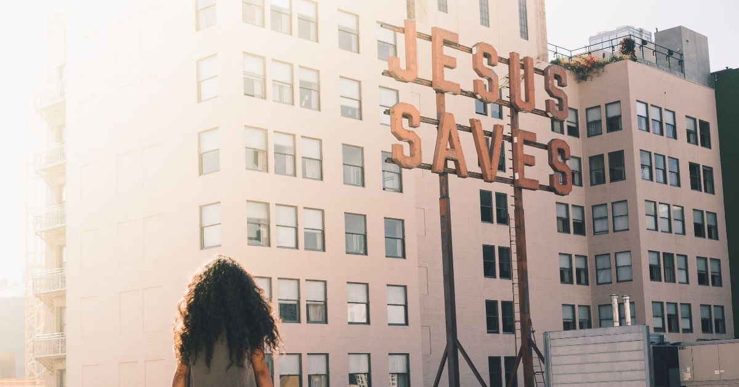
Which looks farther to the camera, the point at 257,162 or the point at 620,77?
the point at 620,77

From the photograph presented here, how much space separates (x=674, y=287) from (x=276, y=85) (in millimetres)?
30427

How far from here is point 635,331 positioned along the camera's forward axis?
3847 centimetres

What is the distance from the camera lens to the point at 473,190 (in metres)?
53.4

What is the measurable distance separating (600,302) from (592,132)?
34.3ft

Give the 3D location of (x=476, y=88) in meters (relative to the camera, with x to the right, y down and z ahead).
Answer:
(4.18, -4.08, 38.94)

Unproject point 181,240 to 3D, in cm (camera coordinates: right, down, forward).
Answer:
(-797, 200, 4244)

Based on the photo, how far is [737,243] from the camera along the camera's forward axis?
214 ft

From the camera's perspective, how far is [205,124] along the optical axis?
42.2m

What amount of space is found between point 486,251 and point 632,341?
51.2 ft

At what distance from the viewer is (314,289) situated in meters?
43.7

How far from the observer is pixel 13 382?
6569 centimetres

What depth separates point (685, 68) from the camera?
66.9m

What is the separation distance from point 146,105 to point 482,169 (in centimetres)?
1599

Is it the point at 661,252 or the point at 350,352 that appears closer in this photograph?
the point at 350,352

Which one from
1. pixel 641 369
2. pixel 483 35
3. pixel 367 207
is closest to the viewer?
pixel 641 369

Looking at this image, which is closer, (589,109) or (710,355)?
(710,355)

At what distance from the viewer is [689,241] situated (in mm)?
62906

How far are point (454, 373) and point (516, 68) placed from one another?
524 inches

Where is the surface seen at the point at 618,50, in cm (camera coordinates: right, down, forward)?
(1601, -920, 6438)

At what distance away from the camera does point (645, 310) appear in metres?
57.9

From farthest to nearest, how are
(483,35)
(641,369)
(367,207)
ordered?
(483,35) > (367,207) > (641,369)

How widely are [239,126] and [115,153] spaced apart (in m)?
8.15
